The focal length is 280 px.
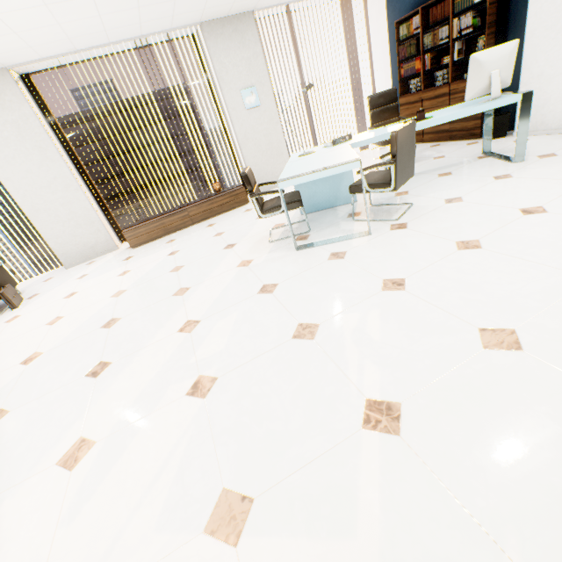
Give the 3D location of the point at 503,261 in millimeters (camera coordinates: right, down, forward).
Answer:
(1544, -137, 1949)

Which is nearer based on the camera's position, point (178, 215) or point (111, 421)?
point (111, 421)

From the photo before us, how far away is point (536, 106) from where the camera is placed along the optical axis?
13.3ft

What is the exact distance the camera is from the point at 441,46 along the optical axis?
4836mm

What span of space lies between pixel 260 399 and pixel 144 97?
207 ft

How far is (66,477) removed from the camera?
147 centimetres

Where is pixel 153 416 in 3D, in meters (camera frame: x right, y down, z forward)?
(-0.75, 0.80, 1.65)

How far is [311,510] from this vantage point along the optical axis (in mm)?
1047

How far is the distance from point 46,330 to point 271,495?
130 inches

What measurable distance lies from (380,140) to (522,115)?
60.8 inches

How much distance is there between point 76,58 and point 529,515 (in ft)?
23.1

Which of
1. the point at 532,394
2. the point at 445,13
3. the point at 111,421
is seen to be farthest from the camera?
the point at 445,13

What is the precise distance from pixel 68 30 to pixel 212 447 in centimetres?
534

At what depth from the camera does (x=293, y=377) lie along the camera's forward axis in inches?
63.2

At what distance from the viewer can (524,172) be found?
3.14 meters

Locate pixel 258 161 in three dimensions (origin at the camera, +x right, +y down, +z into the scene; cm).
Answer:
(-48, -255, 598)

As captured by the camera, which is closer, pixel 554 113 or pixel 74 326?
pixel 74 326

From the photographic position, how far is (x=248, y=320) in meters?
2.22

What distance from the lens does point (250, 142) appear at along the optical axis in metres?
5.79

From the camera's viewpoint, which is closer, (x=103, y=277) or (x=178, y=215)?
(x=103, y=277)

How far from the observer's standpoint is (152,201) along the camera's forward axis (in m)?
55.9

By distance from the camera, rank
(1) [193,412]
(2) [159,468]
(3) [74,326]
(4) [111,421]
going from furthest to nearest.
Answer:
(3) [74,326] → (4) [111,421] → (1) [193,412] → (2) [159,468]

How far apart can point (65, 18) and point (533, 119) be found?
645cm
